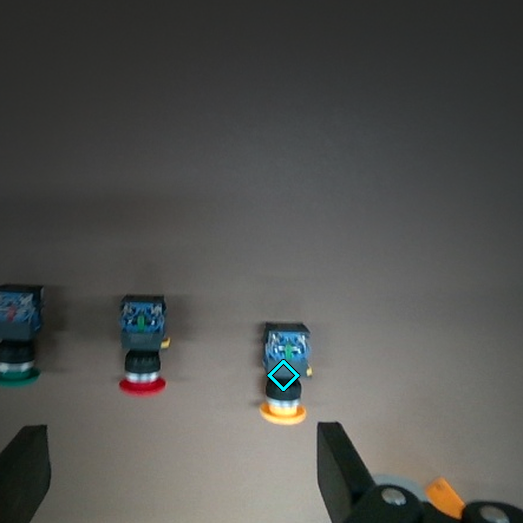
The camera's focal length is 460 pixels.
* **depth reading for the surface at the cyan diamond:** 0.37 metres
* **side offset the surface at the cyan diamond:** 0.07 metres to the right
